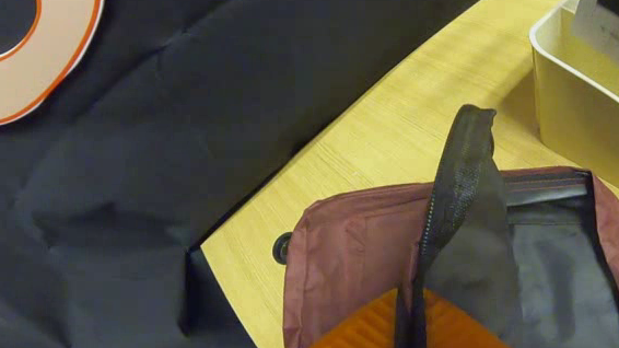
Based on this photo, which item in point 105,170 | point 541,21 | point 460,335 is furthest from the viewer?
point 105,170

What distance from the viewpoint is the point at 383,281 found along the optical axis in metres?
0.34

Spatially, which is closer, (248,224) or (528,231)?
(528,231)

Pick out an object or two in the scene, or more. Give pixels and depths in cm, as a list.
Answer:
- schoolbag (346,247): 36.6 cm

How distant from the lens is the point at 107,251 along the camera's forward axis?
45.5 cm

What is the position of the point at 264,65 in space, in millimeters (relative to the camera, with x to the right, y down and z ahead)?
(-63, -153, 421)

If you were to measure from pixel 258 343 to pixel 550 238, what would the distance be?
17.16 inches

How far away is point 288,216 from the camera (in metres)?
0.56

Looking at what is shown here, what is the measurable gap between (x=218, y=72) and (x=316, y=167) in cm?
25.7

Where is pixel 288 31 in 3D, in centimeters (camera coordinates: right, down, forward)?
(-3.5, -19.9, 40.4)

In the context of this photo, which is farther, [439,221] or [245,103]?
[245,103]

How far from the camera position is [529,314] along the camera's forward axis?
10.48 inches

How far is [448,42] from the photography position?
593mm

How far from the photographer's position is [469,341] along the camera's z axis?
3.63 inches

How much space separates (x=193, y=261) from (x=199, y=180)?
0.22 m

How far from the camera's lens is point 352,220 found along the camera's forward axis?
1.228ft

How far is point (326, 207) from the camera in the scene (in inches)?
15.35

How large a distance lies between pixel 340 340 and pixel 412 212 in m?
0.28
